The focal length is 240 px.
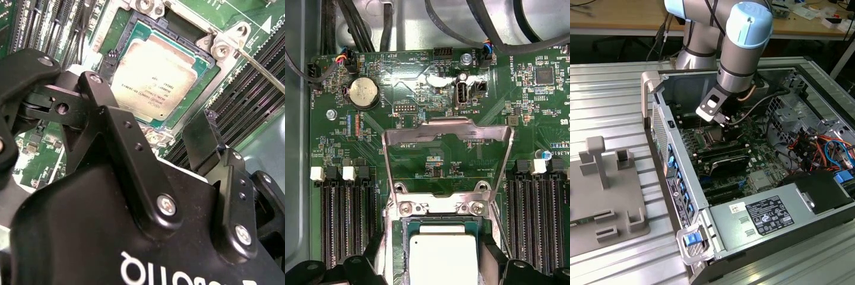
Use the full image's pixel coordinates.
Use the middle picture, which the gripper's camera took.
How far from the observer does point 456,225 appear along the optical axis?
0.491 ft

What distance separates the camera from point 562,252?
0.497 ft

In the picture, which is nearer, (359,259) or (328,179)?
(359,259)

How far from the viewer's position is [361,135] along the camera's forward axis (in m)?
0.160

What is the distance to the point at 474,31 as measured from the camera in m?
0.181

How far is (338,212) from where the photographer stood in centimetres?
15.2

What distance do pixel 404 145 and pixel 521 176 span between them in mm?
76

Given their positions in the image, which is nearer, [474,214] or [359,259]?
[359,259]

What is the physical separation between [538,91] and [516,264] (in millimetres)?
112

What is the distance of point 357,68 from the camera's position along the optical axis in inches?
6.41

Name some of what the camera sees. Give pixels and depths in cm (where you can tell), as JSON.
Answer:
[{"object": "cpu cover", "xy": [448, 125]}, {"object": "motherboard", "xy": [397, 65], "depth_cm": 16.4}, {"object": "round coin battery", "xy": [364, 92], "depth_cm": 15.6}]

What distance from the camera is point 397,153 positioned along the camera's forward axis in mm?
159

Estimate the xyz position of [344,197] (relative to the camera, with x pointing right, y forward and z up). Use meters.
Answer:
(-0.055, 0.152, -0.036)

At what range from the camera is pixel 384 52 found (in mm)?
164

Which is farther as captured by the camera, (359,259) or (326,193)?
(326,193)

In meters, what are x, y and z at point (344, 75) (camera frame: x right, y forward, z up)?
(-0.059, 0.162, 0.047)

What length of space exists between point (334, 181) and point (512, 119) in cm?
12.2

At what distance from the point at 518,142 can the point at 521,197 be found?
3.6 centimetres
